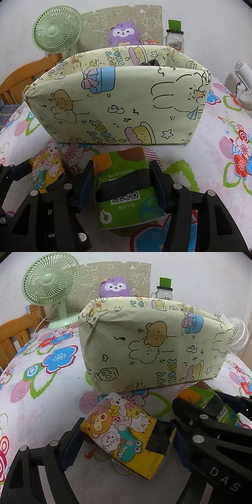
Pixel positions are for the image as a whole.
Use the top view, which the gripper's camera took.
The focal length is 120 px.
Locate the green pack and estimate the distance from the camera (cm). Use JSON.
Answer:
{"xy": [129, 186], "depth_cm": 8.6}

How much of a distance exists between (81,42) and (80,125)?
23.87 inches

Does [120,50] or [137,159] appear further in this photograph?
[120,50]

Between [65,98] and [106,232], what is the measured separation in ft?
0.436

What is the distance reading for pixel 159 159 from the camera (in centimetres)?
13.3

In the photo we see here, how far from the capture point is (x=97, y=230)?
0.081 m

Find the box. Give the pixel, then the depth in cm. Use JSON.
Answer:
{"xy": [116, 101], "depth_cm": 9.8}

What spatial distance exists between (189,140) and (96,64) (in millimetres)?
207

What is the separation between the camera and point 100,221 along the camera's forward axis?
0.226 feet

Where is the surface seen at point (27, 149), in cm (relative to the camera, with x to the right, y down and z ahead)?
(-18.1, 4.1, 16.3)

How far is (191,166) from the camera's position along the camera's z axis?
12.1 cm

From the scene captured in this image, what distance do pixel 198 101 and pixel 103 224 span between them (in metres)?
0.128

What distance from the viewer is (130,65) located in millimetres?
205

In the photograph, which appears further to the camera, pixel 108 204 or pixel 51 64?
pixel 51 64

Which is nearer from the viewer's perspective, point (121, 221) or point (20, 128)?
point (121, 221)

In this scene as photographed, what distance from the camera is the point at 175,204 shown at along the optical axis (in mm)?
59

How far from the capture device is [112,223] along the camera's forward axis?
66 mm

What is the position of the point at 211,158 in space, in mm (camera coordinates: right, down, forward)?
(111, 40, 122)

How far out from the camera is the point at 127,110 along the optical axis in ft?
0.342
